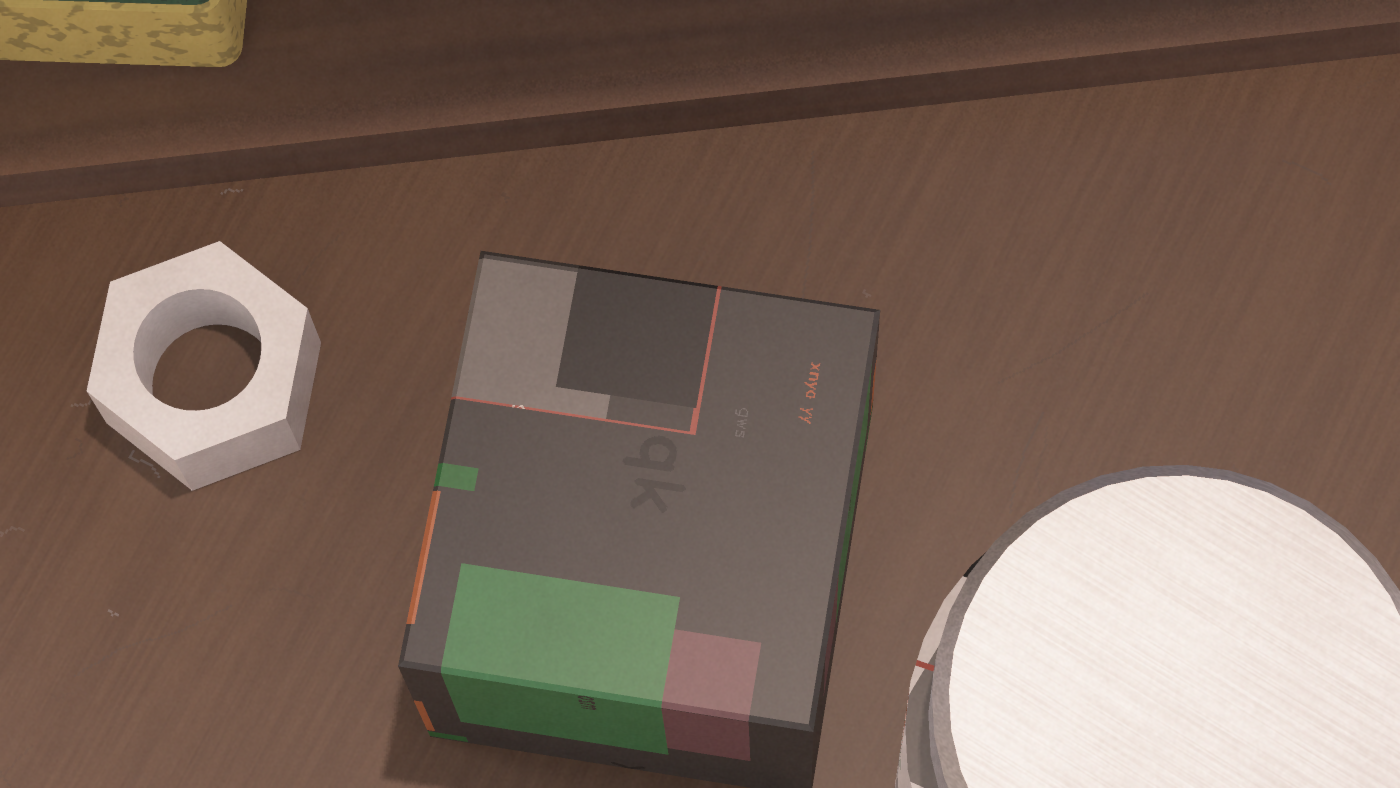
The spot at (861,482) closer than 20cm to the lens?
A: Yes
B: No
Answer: B
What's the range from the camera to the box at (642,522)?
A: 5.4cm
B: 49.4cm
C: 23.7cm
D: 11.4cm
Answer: B
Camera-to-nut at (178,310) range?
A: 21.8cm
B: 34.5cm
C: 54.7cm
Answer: C
